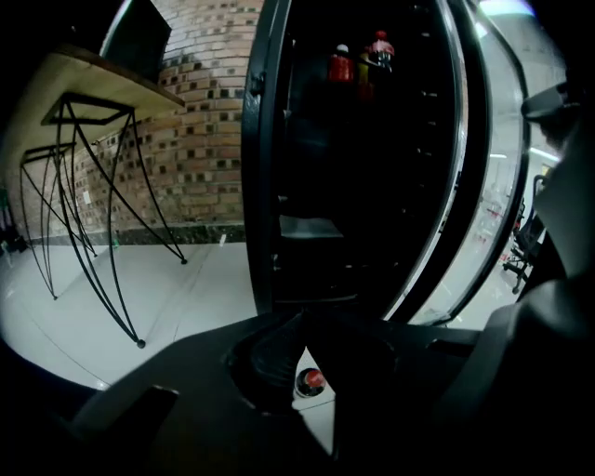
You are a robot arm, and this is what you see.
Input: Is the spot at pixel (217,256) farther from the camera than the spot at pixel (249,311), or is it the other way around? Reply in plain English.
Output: The spot at pixel (217,256).
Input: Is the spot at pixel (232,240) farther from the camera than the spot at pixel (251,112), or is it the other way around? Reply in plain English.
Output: The spot at pixel (232,240).
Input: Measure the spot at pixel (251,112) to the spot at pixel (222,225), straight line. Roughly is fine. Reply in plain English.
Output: Roughly 71 centimeters.
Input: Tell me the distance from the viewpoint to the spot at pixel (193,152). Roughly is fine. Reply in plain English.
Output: The camera is 54 centimeters from the spot at pixel (193,152).
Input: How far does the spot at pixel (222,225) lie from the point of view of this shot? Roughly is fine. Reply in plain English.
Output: It's roughly 72 centimeters from the lens.
